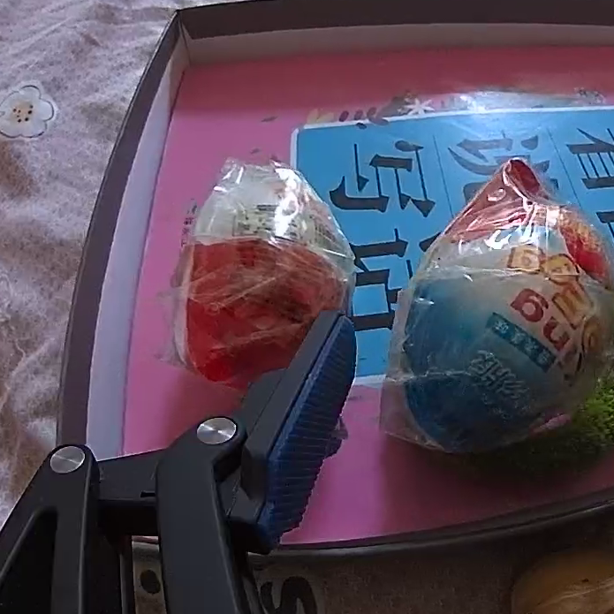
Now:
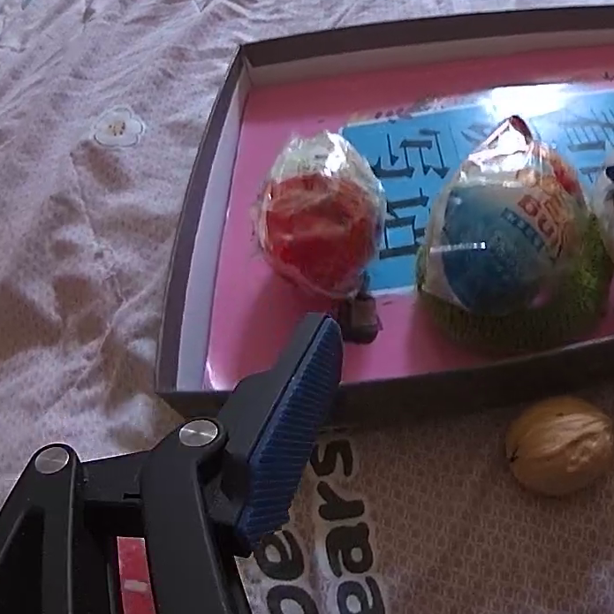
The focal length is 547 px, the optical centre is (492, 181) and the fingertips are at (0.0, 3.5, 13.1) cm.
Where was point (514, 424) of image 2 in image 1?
[524, 586]
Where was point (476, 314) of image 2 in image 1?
[462, 453]
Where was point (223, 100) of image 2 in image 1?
[152, 79]
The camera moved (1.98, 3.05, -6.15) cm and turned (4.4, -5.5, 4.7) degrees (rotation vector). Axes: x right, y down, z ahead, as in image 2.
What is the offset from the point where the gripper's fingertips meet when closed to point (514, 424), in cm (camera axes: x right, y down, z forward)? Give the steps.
Same point in image 1: (524, 586)
Lens distortion: too large to triangulate
Depth ≈ 16.1 cm
Right of the camera ≈ 0.7 cm
Down from the camera ≈ 7.7 cm
Offset = (right, down, depth) - fingertips = (0.7, 7.7, 16.1) - (0.0, 3.5, 13.1) = (0.7, 4.2, 3.0) cm
If I closed now, would that point be between the fingertips? no
